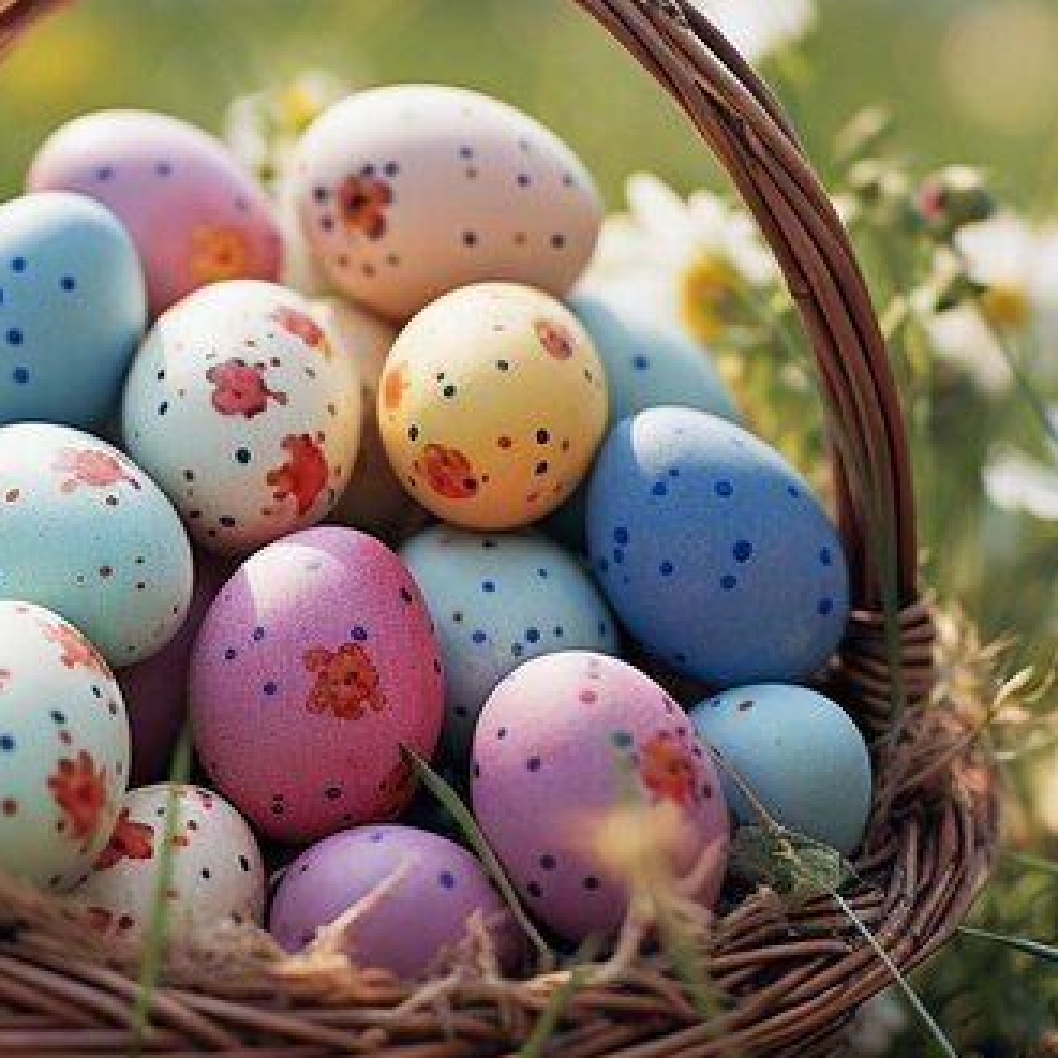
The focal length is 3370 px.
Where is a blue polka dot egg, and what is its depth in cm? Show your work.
Position in the image: (715, 551)
Opposite edges: (619, 426), (808, 673)
Apparent size = √((808 - 619)² + (673 - 426)²) = 311 px
Real size ≈ 5.7 cm
Depth = focal length · real size / apparent size = 3370 · 5.7 / 311 = 61.8 cm
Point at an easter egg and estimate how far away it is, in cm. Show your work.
Position in the image: (438, 197)
Opposite edges: (291, 178), (599, 217)
Apparent size = √((599 - 291)² + (217 - 178)²) = 310 px
Real size ≈ 6.1 cm
Depth = focal length · real size / apparent size = 3370 · 6.1 / 310 = 66.3 cm
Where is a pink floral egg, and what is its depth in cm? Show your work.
Position in the image: (316, 683)
Opposite edges: (297, 840), (332, 529)
Apparent size = √((332 - 297)² + (840 - 529)²) = 313 px
Real size ≈ 5.6 cm
Depth = focal length · real size / apparent size = 3370 · 5.6 / 313 = 60.3 cm
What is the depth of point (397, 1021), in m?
0.536
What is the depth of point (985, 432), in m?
0.744
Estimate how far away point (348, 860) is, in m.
0.577
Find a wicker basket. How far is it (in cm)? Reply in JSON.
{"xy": [271, 1027], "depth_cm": 53.1}
